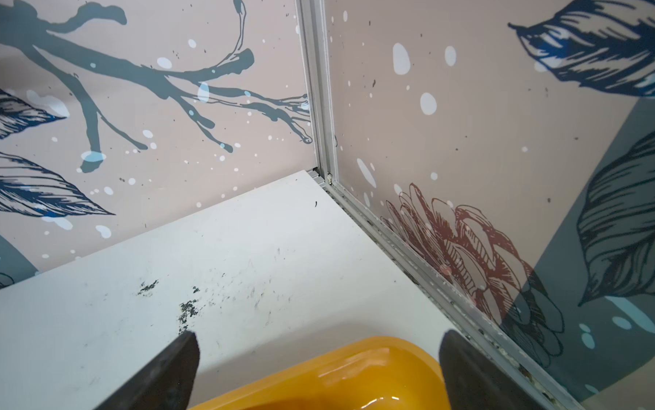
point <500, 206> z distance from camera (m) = 0.254
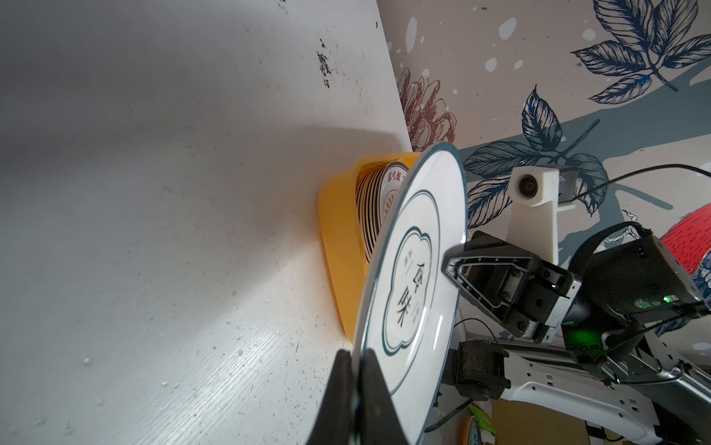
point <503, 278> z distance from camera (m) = 0.225
